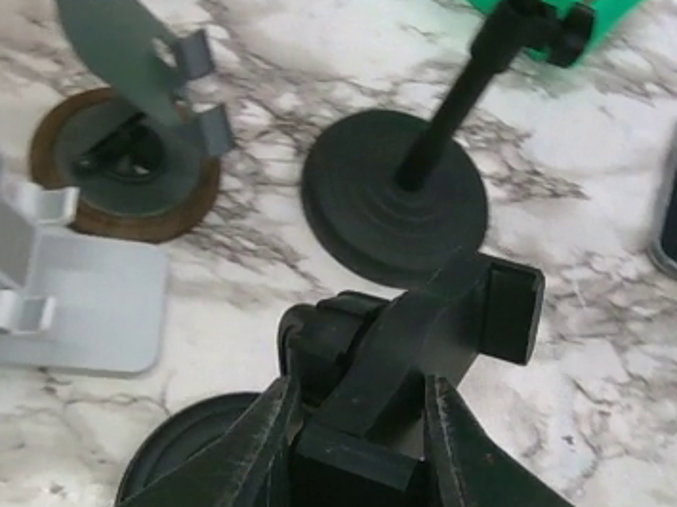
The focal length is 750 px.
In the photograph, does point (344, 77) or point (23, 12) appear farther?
point (344, 77)

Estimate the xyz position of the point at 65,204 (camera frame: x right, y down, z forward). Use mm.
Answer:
(-113, -20, 322)

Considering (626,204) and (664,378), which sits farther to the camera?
(626,204)

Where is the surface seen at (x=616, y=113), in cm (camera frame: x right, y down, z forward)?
(20.1, -10.1, 53.0)

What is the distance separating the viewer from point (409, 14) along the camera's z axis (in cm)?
51.6

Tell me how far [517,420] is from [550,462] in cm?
2.8

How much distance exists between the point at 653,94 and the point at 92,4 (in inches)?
16.50

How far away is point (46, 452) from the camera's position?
32.2 cm

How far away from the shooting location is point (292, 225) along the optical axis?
41.0 cm

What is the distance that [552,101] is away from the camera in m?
0.516

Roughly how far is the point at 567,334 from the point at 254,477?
363 mm

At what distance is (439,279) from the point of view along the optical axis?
6.33 inches

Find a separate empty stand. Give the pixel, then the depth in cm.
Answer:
[111, 326], 34.9 cm

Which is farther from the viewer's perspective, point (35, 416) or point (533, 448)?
point (533, 448)

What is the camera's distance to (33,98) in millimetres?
403

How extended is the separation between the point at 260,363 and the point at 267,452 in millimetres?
267

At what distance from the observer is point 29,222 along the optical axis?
1.047 ft

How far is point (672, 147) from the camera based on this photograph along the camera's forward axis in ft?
1.743
